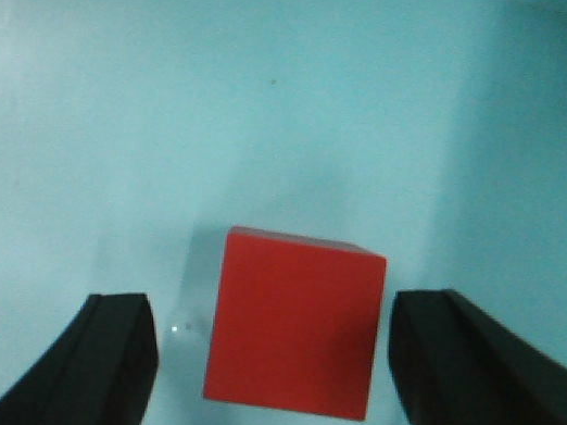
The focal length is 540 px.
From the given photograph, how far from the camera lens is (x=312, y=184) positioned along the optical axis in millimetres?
163

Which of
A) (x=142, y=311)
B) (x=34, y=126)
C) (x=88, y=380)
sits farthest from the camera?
(x=34, y=126)

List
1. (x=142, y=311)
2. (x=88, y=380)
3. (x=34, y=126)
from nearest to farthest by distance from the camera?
1. (x=88, y=380)
2. (x=142, y=311)
3. (x=34, y=126)

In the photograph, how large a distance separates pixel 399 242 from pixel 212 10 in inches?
3.57

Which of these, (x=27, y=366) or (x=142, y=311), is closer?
(x=142, y=311)

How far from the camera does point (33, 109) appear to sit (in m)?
0.154

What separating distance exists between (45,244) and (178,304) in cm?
4.3

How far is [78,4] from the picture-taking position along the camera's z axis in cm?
15.4

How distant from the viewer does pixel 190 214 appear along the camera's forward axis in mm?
160

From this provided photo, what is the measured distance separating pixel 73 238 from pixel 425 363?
107 mm

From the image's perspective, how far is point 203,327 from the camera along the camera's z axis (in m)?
0.161

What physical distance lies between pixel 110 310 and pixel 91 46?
8.8cm

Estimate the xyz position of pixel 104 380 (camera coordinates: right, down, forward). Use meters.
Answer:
(-0.028, 0.026, 0.085)

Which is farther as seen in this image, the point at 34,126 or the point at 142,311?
the point at 34,126

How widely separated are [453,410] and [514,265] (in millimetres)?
98

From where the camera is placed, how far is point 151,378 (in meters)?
0.117

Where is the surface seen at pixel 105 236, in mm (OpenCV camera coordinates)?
(-52, 7, 157)

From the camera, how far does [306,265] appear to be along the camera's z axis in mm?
121

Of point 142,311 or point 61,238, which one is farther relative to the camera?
point 61,238

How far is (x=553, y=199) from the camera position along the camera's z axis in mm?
170

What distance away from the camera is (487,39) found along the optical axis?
0.168 m

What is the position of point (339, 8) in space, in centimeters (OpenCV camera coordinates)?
(1.7, -6.3, 16.3)
